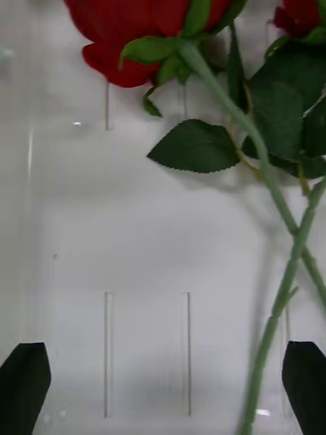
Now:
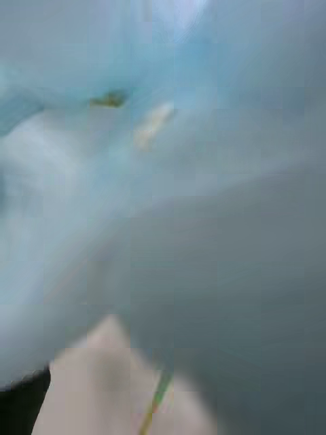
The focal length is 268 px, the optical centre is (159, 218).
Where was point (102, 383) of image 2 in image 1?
out of view
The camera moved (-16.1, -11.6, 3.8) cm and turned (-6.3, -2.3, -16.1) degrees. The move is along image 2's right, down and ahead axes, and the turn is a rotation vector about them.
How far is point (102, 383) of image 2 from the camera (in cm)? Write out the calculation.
Same point in image 1: out of view, so can't triangulate
Depth ~ 14.5 cm
